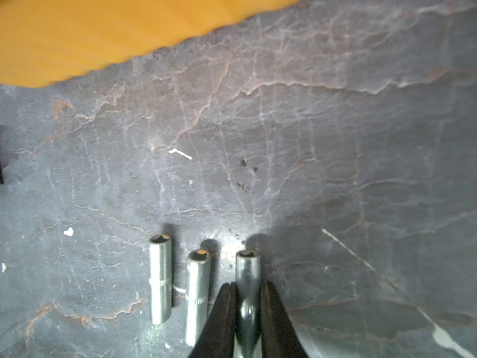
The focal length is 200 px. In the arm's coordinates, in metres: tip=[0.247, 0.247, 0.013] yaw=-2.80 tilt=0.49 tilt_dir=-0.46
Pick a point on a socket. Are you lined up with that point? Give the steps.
Socket: at (247, 267)
Going straight down, the gripper lands at: (248, 292)
Error right in the image ≈ 0.002 m
Error up in the image ≈ 0.013 m
Image right, in the arm's axes = (cos(yaw), sin(yaw)) = (cos(-2.80), sin(-2.80)) = (-0.942, -0.335)
Image up, in the arm's axes = (-sin(yaw), cos(yaw)) = (0.335, -0.942)
Move = error right * image right + error up * image up = 0.002 * (-0.942, -0.335) + 0.013 * (0.335, -0.942) = (0.002, -0.013) m
Target = tip + move = (0.247, 0.247) + (0.002, -0.013) = (0.249, 0.234) m
Distance to move = sqrt(0.002^2 + (-0.013)^2) = 0.013 m
Lined up (within 0.02 m)? 0.013 < 0.02, so yes
